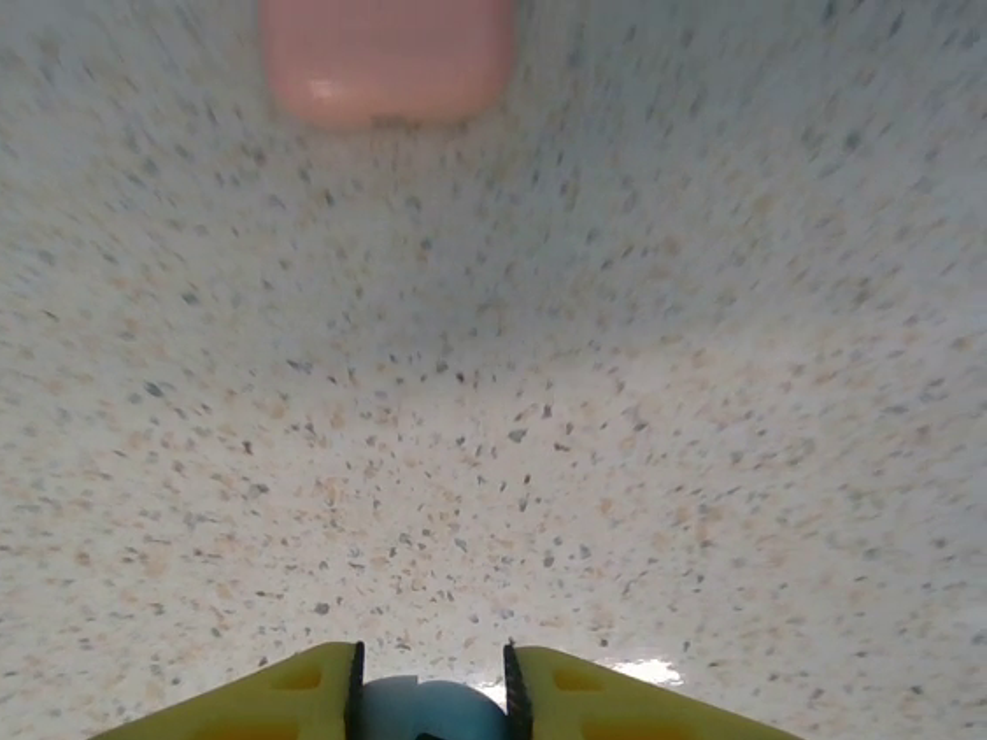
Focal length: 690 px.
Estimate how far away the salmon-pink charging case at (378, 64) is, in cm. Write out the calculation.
True size ~ 5.8 cm
Opposite edges: (263, 64), (512, 64)
Size in the image = 512 - 263 = 249 px
Depth = focal length * true size / size in the image = 690 * 5.8 / 249 = 16.1 cm
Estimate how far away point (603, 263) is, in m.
0.17
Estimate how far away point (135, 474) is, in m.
0.19
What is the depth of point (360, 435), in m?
0.18
